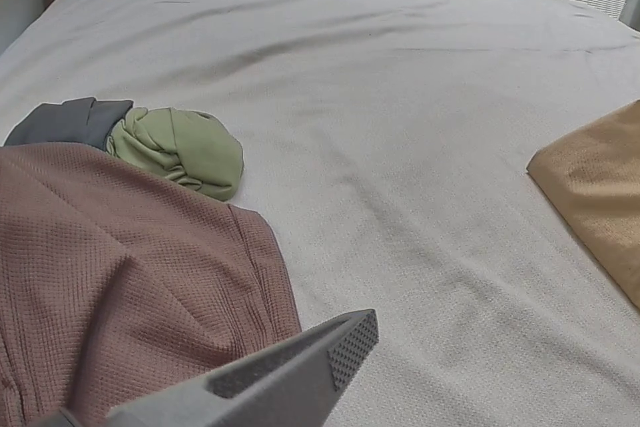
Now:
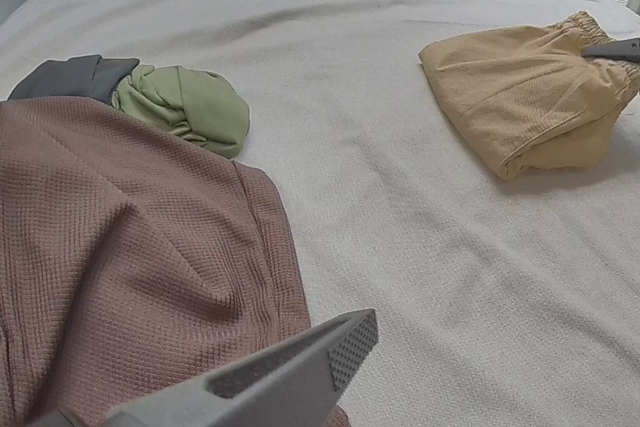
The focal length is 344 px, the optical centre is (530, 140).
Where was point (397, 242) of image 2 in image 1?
[393, 281]
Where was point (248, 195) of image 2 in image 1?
[245, 239]
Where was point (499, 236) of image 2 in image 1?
[495, 271]
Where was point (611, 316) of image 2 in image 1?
[609, 347]
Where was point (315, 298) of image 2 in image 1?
hidden
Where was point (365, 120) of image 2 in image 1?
[358, 156]
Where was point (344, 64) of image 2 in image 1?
[337, 98]
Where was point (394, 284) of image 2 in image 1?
[392, 325]
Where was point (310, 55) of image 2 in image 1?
[302, 90]
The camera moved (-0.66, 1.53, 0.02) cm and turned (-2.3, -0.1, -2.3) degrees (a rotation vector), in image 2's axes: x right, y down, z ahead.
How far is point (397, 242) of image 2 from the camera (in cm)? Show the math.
Match in image 1: (393, 281)
Lens distortion: too large to triangulate
Estimated depth ≈ 22.8 cm
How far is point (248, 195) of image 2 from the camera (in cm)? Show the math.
Match in image 1: (245, 239)
Lens distortion: too large to triangulate
Estimated depth ≈ 19.7 cm
